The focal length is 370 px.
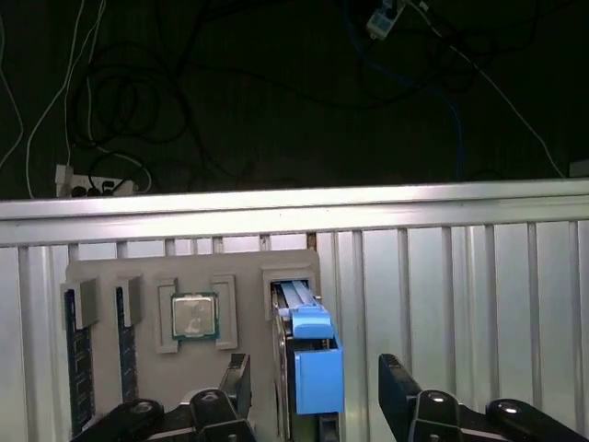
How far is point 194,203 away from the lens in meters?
0.305

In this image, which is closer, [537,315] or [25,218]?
[25,218]

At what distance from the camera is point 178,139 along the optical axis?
112.7 centimetres

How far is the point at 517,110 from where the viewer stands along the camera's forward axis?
3.889 feet

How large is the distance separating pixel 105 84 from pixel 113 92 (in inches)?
1.44

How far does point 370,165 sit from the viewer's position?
1.158 meters

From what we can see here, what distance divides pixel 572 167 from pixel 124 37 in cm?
150.2

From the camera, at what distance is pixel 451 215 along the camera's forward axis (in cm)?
32.0

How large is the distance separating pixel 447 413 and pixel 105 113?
49.83 inches

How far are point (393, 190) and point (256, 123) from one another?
35.17 inches

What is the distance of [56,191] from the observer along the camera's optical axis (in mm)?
1091

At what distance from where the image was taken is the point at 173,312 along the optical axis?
0.941 ft

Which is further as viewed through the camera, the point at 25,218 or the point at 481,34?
the point at 481,34

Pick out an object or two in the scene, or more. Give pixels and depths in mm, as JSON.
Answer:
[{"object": "grey parts tray", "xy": [248, 276], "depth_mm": 301}, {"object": "disk", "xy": [305, 318], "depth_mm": 154}, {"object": "processor chip", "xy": [194, 316], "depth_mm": 287}]

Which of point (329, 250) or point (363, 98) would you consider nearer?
point (329, 250)

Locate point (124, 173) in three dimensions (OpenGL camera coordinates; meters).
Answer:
(-0.526, 0.162, -1.122)

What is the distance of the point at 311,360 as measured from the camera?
15.3cm

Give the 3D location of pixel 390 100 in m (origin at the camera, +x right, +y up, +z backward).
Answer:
(0.307, 0.399, -1.159)
